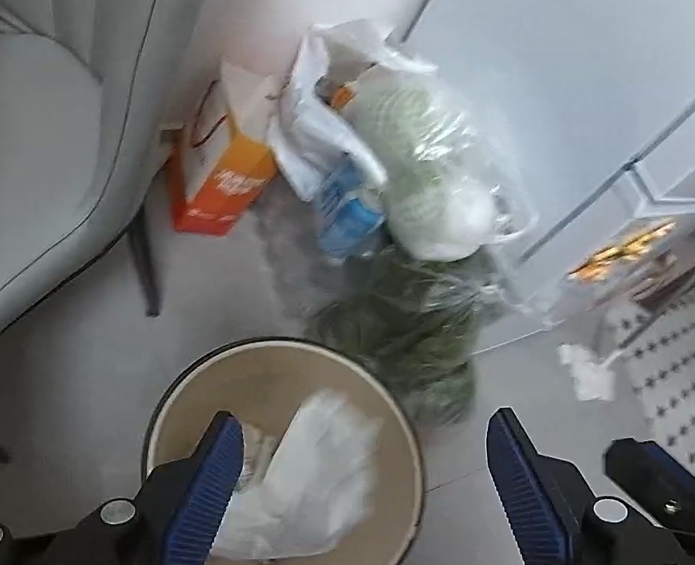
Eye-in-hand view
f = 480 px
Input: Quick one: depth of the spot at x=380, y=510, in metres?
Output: 0.439m.
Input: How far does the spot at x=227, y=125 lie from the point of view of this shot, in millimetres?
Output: 731mm.
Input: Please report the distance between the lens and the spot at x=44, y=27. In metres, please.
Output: 0.454m.
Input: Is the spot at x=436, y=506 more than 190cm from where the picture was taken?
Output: Nope.
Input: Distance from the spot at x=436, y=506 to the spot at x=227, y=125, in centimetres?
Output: 79.8cm.
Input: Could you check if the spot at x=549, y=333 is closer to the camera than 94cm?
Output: Nope.
